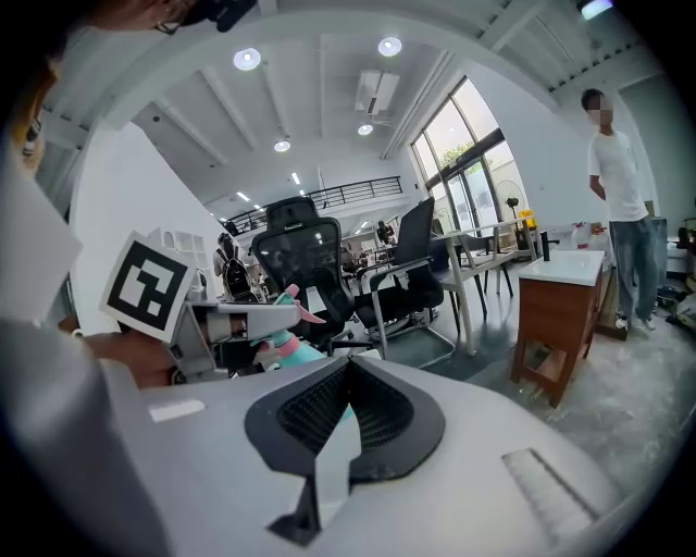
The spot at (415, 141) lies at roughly 4.27 m from the camera.
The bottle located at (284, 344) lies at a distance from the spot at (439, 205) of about 5.49 m.
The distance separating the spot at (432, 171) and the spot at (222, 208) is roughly 7.57 m.
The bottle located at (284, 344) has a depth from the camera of 0.19 m.
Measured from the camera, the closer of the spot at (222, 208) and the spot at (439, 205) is the spot at (439, 205).
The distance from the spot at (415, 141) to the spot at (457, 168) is 2.06 m.
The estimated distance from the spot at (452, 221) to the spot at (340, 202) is 3.81 m.
